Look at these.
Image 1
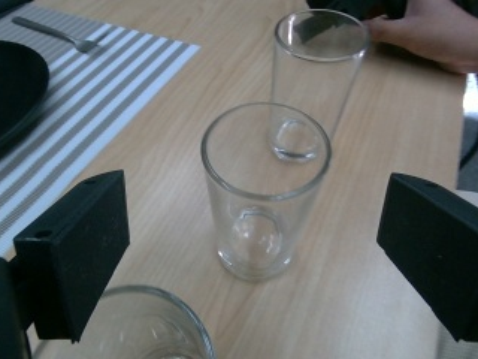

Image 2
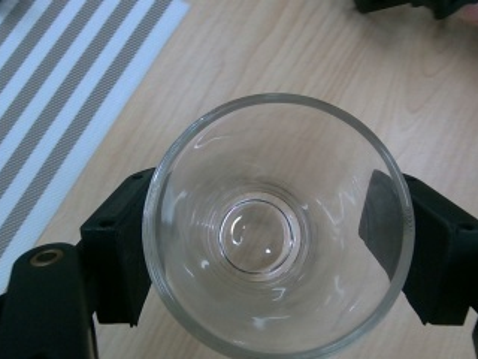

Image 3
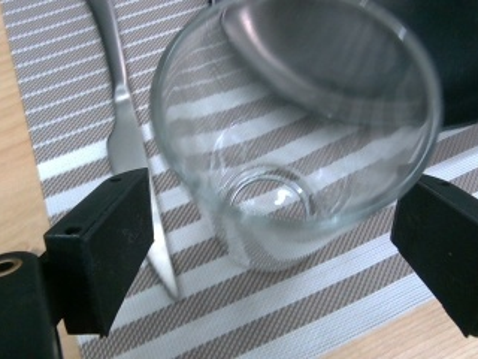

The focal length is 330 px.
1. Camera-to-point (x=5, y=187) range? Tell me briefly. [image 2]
Maybe 210 mm.
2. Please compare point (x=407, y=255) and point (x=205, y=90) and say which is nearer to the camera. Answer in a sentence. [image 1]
Point (x=407, y=255) sits closer.
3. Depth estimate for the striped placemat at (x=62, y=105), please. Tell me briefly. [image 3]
Roughly 201 mm.
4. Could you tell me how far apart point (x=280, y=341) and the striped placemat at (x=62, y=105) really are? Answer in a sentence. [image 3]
They're about 184 mm apart.
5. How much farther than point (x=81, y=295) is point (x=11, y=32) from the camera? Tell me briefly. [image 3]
155 mm, approximately.
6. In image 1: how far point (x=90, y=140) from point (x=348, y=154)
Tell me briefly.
~246 mm
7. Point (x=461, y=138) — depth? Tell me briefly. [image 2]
214 mm, roughly.
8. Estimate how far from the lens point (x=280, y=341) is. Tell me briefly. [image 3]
151 mm, roughly.
